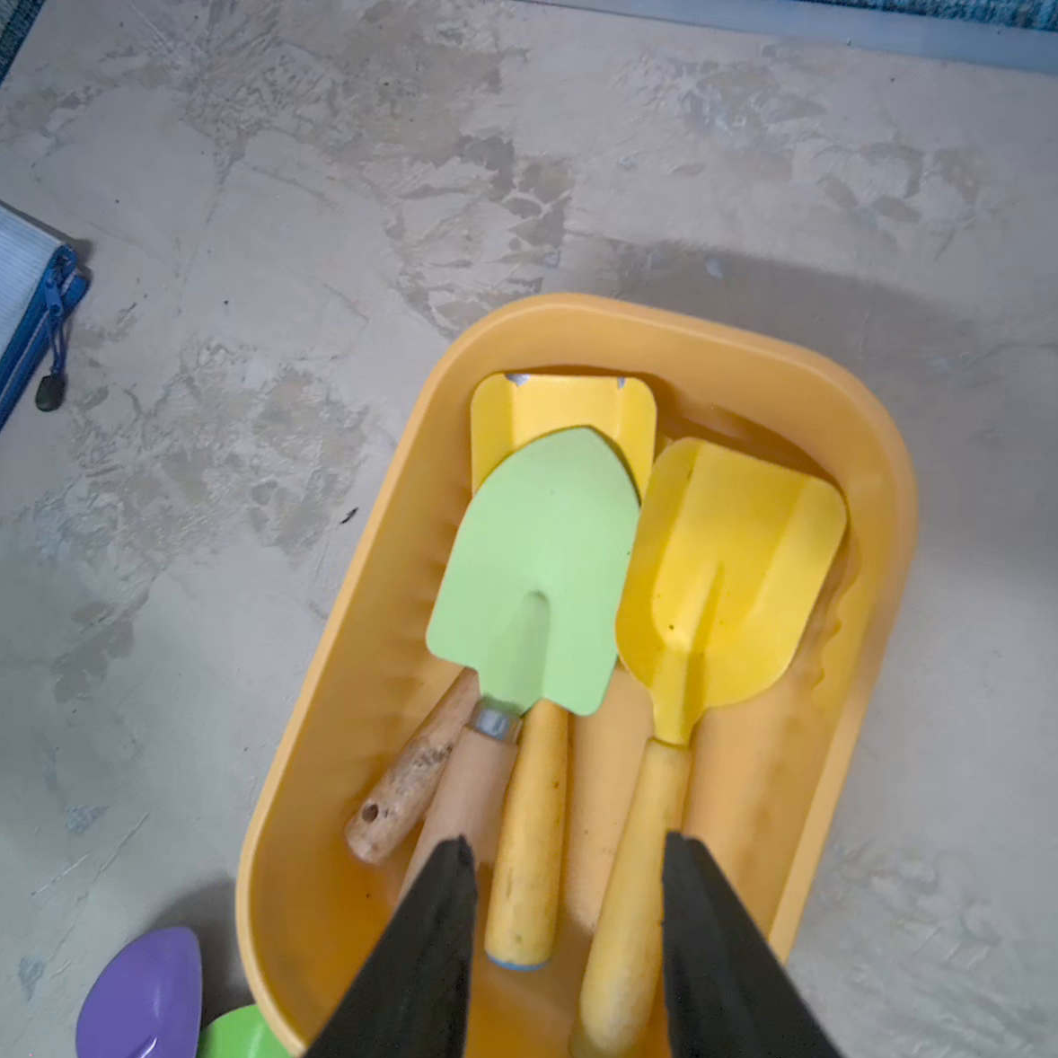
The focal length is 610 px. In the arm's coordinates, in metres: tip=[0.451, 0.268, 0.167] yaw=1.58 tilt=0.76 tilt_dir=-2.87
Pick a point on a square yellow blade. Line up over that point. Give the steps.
Square yellow blade: at (558, 406)
Going straight down, the gripper lands at: (655, 784)
Gap right in the image ≈ -0.032 m
Gap up in the image ≈ 0.130 m
Image right, in the arm's axes = (cos(yaw), sin(yaw)) = (cos(1.58), sin(1.58)) = (-0.009, 1.000)
Image up, in the arm's axes = (-sin(yaw), cos(yaw)) = (-1.000, -0.009)
Move = gap right · image right + gap up · image up = -0.032 · (-0.009, 1.000) + 0.130 · (-1.000, -0.009) = (-0.130, -0.033) m
Target = tip + move = (0.451, 0.268) + (-0.130, -0.033) = (0.321, 0.235) m
Distance to move = √((-0.130)² + (-0.033)²) = 0.134 m
Lined up to begin with (within 0.02 m)? 0.134 ≥ 0.02, so no
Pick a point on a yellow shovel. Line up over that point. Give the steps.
Yellow shovel: at (728, 577)
Going straight down, the gripper lands at: (655, 784)
Gap right in the image ≈ 0.030 m
Gap up in the image ≈ 0.069 m
Image right, in the arm's axes = (cos(yaw), sin(yaw)) = (cos(1.58), sin(1.58)) = (-0.009, 1.000)
Image up, in the arm's axes = (-sin(yaw), cos(yaw)) = (-1.000, -0.009)
Move = gap right · image right + gap up · image up = 0.030 · (-0.009, 1.000) + 0.069 · (-1.000, -0.009) = (-0.069, 0.029) m
Target = tip + move = (0.451, 0.268) + (-0.069, 0.029) = (0.382, 0.297) m
Distance to move = √((-0.069)² + 0.029²) = 0.075 m
Lined up to begin with (within 0.02 m)? 0.075 ≥ 0.02, so no
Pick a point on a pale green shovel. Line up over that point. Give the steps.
Pale green shovel: at (540, 568)
Going straight down, the gripper lands at: (655, 784)
Gap right in the image ≈ -0.040 m
Gap up in the image ≈ 0.072 m
Image right, in the arm's axes = (cos(yaw), sin(yaw)) = (cos(1.58), sin(1.58)) = (-0.009, 1.000)
Image up, in the arm's axes = (-sin(yaw), cos(yaw)) = (-1.000, -0.009)
Move = gap right · image right + gap up · image up = -0.040 · (-0.009, 1.000) + 0.072 · (-1.000, -0.009) = (-0.072, -0.041) m
Target = tip + move = (0.451, 0.268) + (-0.072, -0.041) = (0.379, 0.227) m
Distance to move = √((-0.072)² + (-0.041)²) = 0.083 m
Lined up to begin with (within 0.02 m)? 0.083 ≥ 0.02, so no
